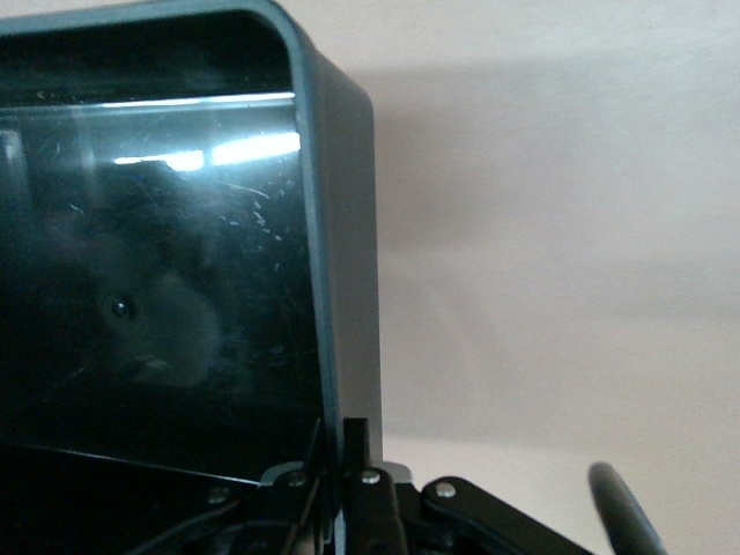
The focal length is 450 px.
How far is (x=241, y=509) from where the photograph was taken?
10.8cm

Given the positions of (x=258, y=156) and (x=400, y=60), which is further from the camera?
(x=400, y=60)

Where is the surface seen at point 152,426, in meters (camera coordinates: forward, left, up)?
(0.256, 0.127, -0.085)

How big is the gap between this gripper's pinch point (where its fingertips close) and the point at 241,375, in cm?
10.0

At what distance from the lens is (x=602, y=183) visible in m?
0.248

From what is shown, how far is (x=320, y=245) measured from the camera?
4.29 inches

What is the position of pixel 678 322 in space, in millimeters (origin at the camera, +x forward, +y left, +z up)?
(272, -187, -26)

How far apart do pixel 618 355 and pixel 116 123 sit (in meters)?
0.315

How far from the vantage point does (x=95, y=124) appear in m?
0.213

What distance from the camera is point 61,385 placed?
276 mm

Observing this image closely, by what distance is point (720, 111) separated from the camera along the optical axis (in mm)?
225

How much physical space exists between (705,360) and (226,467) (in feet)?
0.961

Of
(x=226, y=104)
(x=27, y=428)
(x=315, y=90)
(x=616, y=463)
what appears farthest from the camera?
(x=616, y=463)

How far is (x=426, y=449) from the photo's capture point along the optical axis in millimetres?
341

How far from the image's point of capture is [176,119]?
8.00 inches

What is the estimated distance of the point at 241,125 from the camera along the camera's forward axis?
19.8 cm

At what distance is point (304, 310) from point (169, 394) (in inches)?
4.23

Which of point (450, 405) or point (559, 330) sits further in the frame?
point (450, 405)

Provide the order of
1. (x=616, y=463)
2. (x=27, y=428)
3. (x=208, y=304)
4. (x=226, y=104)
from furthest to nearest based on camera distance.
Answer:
1. (x=616, y=463)
2. (x=27, y=428)
3. (x=208, y=304)
4. (x=226, y=104)

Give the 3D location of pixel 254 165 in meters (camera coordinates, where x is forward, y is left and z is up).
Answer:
(0.203, 0.054, 0.052)

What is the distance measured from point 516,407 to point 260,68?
0.269 m

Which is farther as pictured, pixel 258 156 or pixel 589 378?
pixel 589 378

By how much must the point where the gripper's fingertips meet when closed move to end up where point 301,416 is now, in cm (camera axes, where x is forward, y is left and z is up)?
(7.7, 2.8, -1.4)

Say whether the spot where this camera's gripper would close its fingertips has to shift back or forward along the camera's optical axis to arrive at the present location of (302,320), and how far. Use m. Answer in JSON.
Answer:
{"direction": "forward", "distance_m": 0.059}

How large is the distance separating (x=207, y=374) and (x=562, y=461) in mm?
257

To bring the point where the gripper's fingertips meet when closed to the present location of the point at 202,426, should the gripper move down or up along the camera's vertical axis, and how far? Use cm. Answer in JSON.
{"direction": "down", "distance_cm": 2.4}

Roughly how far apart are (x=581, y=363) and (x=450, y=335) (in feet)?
0.286
